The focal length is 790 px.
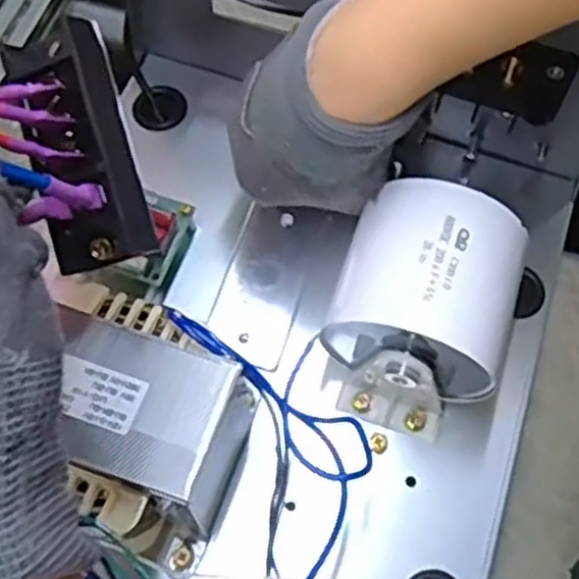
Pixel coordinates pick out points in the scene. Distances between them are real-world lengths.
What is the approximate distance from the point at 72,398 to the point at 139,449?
31mm

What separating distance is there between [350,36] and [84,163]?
0.106 metres

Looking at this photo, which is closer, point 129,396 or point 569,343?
point 129,396

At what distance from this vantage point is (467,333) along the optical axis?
317 millimetres

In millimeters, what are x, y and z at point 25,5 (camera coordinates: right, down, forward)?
(-273, -294, 818)

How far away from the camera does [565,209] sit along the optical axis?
42.9 cm

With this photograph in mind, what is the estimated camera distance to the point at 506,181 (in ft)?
1.465

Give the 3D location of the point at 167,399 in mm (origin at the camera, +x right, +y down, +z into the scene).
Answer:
(-44, 40, 297)

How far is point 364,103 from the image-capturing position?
29.3 centimetres

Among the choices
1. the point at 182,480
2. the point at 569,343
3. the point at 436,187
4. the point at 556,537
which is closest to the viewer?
the point at 182,480

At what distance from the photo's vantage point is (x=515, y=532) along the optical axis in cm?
59.5

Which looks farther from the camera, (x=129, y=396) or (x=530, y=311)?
(x=530, y=311)

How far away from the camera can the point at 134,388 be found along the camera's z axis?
11.74 inches

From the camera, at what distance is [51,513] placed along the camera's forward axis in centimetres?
19.4

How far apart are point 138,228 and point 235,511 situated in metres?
0.178

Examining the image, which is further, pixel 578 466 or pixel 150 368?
pixel 578 466

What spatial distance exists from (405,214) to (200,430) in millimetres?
123

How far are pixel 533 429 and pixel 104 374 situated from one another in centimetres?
43.7

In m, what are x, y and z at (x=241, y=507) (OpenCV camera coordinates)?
(-0.023, 0.104, 0.393)

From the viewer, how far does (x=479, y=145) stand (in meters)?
0.430

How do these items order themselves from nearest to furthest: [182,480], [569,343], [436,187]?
[182,480]
[436,187]
[569,343]

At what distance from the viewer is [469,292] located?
0.322 meters
